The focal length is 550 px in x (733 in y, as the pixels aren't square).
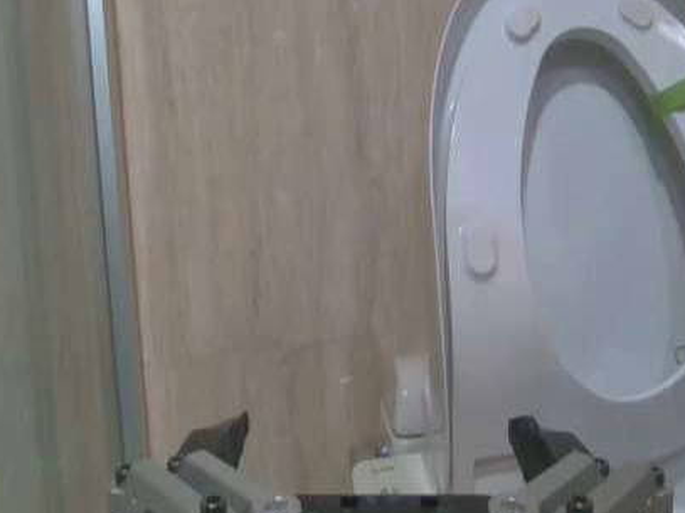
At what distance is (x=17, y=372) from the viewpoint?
1.973ft

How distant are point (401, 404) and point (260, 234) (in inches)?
12.29

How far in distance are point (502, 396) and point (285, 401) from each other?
1.416 ft

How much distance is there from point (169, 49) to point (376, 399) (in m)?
0.538

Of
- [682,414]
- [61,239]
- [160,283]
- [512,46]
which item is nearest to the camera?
[682,414]

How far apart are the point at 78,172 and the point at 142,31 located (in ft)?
0.688

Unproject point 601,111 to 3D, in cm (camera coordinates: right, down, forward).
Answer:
(31.0, -13.0, 64.7)

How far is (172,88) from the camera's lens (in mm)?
876

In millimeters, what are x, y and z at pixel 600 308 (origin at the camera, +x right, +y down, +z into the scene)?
(299, 46, 629)

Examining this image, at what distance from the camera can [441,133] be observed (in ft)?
1.933

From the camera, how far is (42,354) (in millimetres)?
663

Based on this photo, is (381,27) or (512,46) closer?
(512,46)

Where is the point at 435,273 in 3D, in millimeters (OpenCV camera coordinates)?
(93, 13, 555)

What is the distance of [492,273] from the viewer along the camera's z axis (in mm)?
548

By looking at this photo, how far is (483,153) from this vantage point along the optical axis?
581 millimetres

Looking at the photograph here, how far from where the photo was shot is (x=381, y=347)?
0.897m

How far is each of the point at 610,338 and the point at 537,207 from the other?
0.471 ft

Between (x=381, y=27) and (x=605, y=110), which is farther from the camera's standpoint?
(x=381, y=27)

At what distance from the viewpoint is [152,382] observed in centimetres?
87.0

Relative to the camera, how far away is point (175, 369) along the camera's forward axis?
873mm

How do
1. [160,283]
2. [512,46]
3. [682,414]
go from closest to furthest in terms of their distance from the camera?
[682,414] → [512,46] → [160,283]

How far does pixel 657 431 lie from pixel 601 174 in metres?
0.228
